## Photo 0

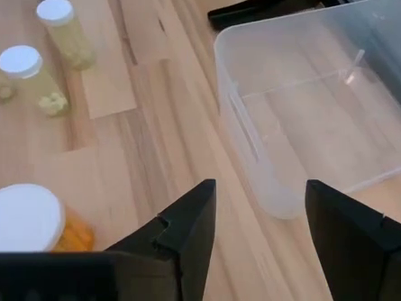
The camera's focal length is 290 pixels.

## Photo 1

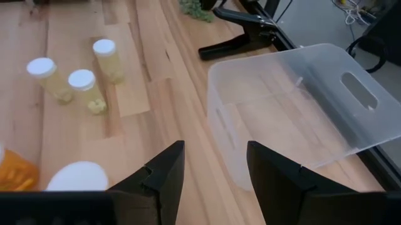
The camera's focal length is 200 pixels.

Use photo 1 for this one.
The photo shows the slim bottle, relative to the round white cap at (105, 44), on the left.
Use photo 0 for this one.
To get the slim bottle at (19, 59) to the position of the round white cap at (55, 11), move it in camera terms 1.0cm to the right, 4.5cm up and 2.5cm forward.
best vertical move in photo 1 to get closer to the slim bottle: up
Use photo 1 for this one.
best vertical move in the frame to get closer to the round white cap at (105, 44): up
